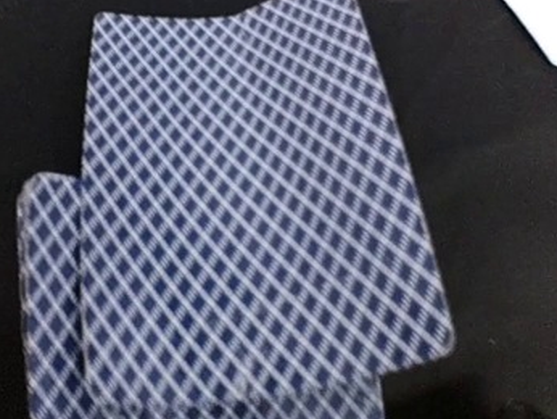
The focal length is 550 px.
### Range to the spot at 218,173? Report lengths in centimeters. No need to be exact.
Approximately 9 cm

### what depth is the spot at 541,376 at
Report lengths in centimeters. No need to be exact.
Approximately 10 cm

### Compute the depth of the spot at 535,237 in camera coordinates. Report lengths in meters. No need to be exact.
Approximately 0.11 m

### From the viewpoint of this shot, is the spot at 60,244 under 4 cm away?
No

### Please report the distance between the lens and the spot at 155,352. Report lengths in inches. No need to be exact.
Approximately 3 in

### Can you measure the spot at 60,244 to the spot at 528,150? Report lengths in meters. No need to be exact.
Approximately 0.10 m

